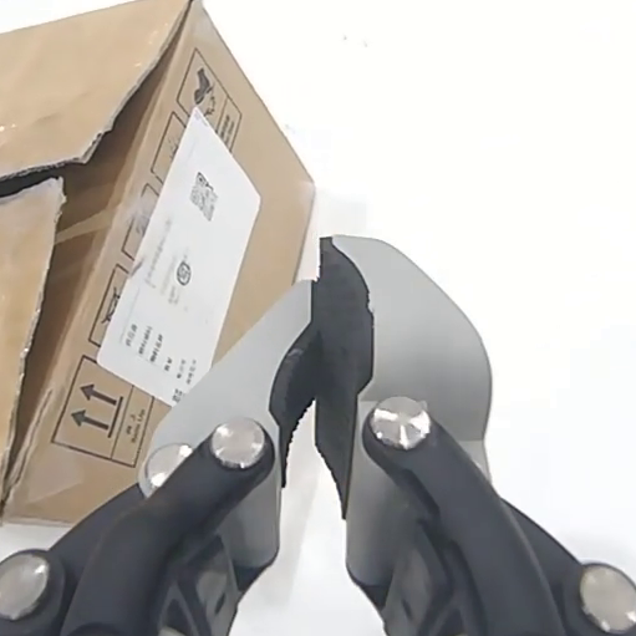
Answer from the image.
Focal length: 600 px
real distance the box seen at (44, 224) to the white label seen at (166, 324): 7.0 centimetres
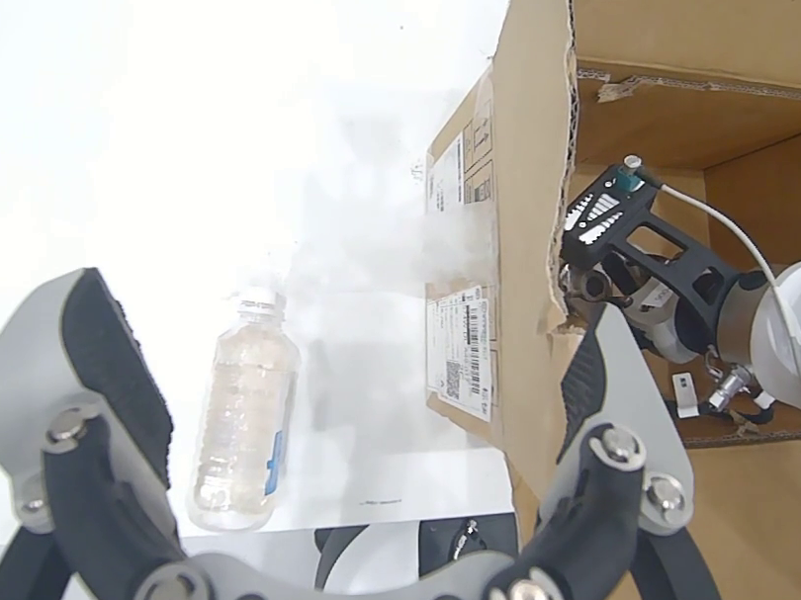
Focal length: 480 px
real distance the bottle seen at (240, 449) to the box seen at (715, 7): 42.4 centimetres
